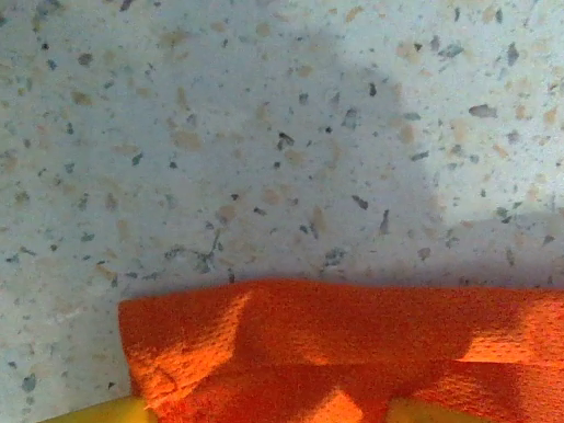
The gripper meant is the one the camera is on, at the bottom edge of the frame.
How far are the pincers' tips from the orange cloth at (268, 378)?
1.1 centimetres
